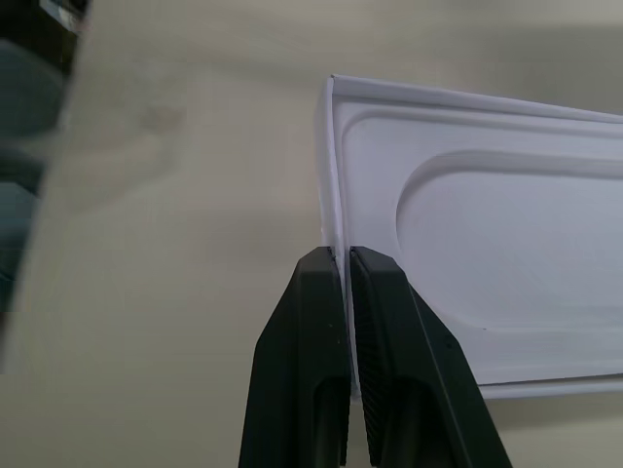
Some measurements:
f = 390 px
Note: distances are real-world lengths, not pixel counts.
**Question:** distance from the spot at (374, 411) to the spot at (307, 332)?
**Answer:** 0.7 inches

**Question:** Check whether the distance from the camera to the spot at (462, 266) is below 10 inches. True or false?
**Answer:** True

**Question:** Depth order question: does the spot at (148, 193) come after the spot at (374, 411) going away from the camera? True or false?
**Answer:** True

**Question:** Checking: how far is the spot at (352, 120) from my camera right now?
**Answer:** 4.5 inches

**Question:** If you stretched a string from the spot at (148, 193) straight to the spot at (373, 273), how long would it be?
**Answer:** 3.6 inches

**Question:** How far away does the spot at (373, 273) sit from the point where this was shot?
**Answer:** 3.0 inches

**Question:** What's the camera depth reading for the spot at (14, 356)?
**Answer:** 4.3 inches

